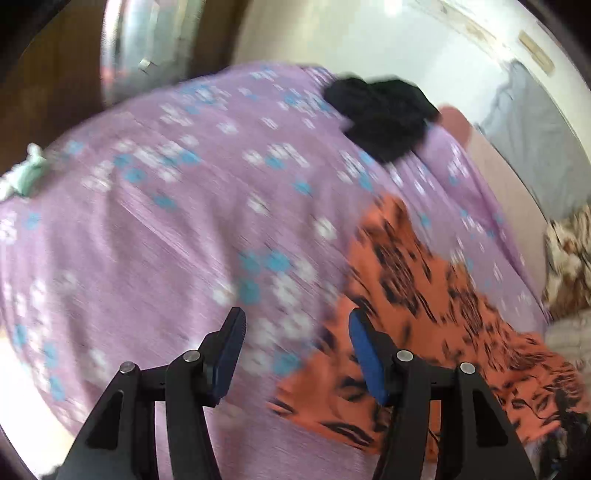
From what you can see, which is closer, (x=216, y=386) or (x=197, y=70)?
(x=216, y=386)

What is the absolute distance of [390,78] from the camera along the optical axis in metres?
0.459

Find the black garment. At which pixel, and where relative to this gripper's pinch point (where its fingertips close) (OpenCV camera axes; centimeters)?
[381,115], offset (18.2, -32.8, 25.7)

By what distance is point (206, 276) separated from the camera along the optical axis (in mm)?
166

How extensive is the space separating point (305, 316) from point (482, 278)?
1.346 ft

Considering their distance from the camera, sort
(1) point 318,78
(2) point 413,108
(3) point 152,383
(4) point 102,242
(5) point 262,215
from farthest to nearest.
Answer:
1. (1) point 318,78
2. (2) point 413,108
3. (5) point 262,215
4. (4) point 102,242
5. (3) point 152,383

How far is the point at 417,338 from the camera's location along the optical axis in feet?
0.657

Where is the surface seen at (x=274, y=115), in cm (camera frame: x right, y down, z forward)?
(-3.7, -25.3, 35.6)

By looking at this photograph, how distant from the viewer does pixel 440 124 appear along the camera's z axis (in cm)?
43.9

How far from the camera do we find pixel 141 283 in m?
0.144

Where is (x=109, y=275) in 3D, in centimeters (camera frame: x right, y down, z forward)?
(-14.6, 1.7, 13.5)

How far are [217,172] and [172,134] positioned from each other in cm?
10.9

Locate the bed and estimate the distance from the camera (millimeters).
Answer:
(155, 236), 167 millimeters

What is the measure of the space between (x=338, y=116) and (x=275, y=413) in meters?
0.529

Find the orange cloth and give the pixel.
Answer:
(436, 314)

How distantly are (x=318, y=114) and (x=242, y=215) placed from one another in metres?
0.340

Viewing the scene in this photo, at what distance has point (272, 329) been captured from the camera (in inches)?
6.48

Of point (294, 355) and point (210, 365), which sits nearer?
point (210, 365)

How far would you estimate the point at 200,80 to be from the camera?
379mm

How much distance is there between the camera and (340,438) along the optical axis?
123 mm
